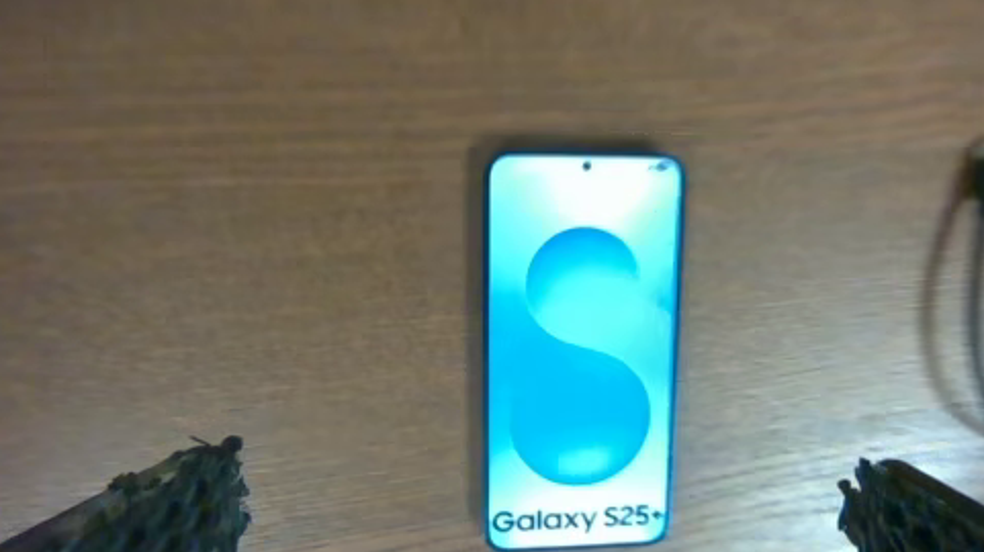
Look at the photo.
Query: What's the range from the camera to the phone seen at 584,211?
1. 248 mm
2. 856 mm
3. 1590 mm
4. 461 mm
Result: 1. 248 mm
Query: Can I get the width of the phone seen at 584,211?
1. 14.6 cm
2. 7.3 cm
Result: 2. 7.3 cm
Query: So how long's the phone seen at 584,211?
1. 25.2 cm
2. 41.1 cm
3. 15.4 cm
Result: 3. 15.4 cm
